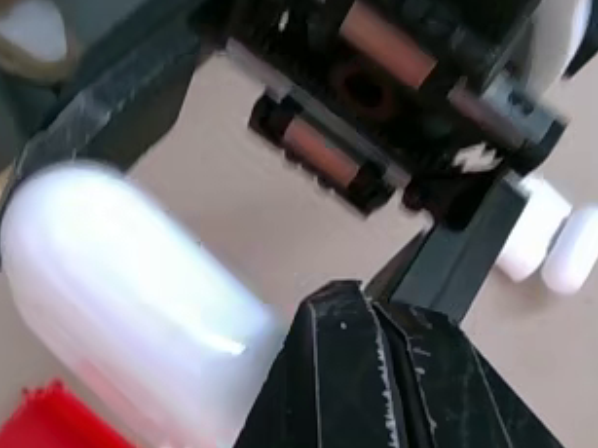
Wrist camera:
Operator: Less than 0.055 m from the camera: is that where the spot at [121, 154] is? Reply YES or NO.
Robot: NO.
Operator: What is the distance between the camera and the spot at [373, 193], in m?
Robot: I'd estimate 0.163 m.
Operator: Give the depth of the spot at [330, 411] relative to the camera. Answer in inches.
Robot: Roughly 2.6 in from the viewpoint.
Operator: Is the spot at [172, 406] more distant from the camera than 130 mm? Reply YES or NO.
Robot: NO.
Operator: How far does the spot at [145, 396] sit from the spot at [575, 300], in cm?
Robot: Roughly 31.8 cm in a straight line.
